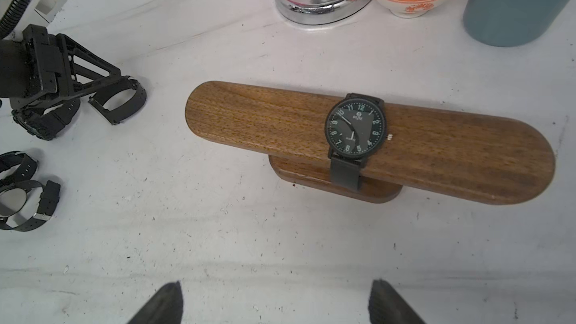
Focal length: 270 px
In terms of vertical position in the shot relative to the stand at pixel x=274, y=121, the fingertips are further down.
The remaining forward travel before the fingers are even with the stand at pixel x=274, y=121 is 16.3 cm.
